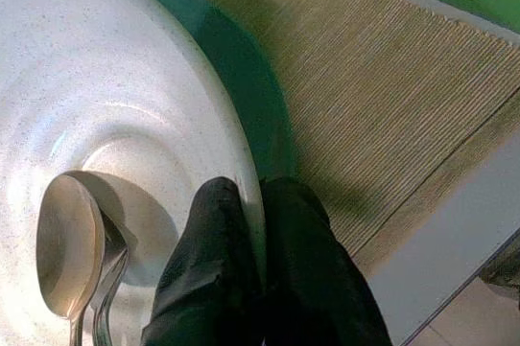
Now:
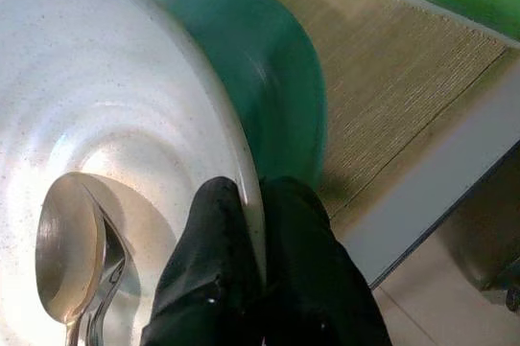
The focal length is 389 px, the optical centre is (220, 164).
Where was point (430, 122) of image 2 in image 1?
[448, 157]
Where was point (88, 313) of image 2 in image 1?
moved
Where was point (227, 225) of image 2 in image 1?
on the gripper
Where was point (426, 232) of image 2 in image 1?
[448, 299]
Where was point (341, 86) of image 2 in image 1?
[334, 111]
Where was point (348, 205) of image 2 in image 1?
hidden
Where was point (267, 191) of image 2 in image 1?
on the gripper
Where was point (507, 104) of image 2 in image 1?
out of view
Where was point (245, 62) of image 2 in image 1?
hidden
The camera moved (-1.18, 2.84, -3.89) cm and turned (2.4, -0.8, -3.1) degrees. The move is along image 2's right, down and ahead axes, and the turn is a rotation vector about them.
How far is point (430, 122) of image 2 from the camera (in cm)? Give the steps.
In image 1: (448, 157)
Lens distortion: small
Without the rotation = (448, 157) rotated by (-2.4, 0.8, 3.1) degrees = (455, 186)
Disparity in y = 186 - 122 = 64 px
Pixels from centre = 186 - 164 = 22 px
Depth = (focal length * move down - pixels from centre * move ahead) / disparity = (389 * 2.84 - 22 * (-3.89)) / 64 = (1104.76 - (-85.58)) / 64 = 1190.34 / 64 = 18.6 cm
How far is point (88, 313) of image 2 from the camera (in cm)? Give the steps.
In image 1: it moved, so can't triangulate
Estimated depth ~ 14.2 cm
